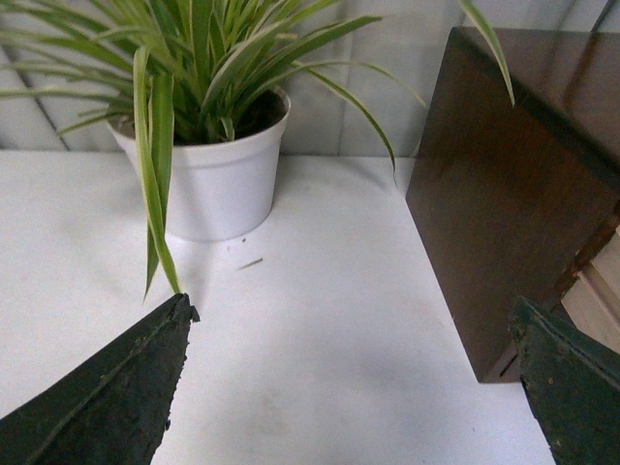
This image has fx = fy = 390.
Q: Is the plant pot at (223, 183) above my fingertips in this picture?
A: yes
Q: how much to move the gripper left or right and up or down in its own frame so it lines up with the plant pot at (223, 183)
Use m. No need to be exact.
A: 0.09 to the left, 0.07 down
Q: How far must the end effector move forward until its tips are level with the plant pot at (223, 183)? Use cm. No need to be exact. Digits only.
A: 27
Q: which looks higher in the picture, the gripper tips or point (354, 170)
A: point (354, 170)
